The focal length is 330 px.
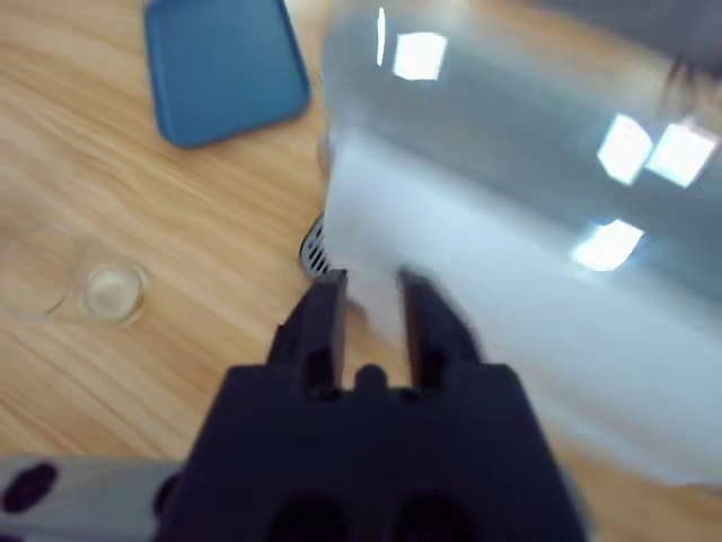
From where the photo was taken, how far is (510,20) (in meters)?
0.424

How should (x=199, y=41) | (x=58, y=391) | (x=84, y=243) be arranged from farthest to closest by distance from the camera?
(x=199, y=41) → (x=84, y=243) → (x=58, y=391)

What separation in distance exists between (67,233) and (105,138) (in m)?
0.123

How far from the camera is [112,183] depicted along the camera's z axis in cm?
37.6

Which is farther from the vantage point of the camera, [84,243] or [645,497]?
[84,243]

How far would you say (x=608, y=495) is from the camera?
28.4 cm

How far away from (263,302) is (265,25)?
36.6 centimetres

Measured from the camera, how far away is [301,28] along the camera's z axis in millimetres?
425

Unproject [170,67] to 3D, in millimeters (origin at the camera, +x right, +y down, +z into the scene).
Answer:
(-251, -276, 415)

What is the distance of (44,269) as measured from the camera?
0.350 metres

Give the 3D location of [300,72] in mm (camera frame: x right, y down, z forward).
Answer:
(-85, -260, 406)

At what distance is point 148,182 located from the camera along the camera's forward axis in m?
0.374

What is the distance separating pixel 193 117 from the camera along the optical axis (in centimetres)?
39.3

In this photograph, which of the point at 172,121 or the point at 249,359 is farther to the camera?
the point at 172,121

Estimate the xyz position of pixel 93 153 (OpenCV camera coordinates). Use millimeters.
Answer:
(-326, -158, 388)

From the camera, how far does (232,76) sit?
40.8 cm

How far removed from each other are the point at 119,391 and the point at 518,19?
0.627 m

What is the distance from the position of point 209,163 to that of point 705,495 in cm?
58.7

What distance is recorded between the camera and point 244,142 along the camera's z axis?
38.4cm

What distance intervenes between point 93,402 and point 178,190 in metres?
0.229

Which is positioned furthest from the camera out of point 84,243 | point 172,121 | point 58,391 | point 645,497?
point 172,121

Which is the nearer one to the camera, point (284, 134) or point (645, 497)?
point (645, 497)

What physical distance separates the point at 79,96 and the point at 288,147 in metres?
0.288
